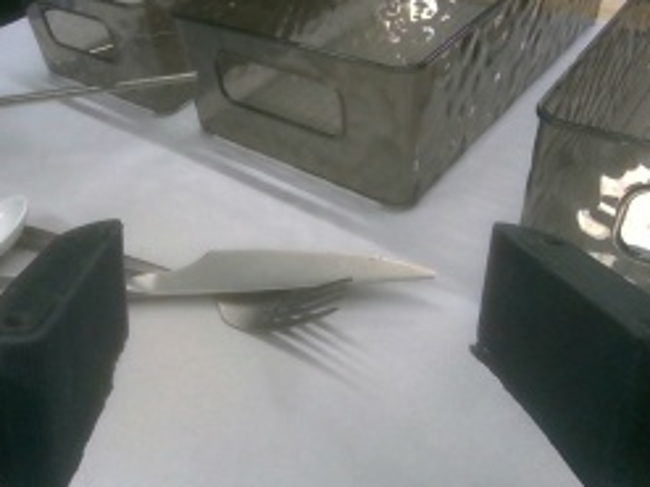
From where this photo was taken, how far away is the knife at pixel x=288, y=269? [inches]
Approx. 10.3 in
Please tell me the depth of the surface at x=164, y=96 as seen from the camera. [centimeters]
Approx. 36.1 cm
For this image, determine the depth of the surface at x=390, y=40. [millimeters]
Approx. 421 mm
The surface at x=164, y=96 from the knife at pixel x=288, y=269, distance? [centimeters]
Approx. 17.1 cm
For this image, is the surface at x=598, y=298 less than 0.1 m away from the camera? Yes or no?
Yes
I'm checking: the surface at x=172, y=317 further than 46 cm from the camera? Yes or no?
No
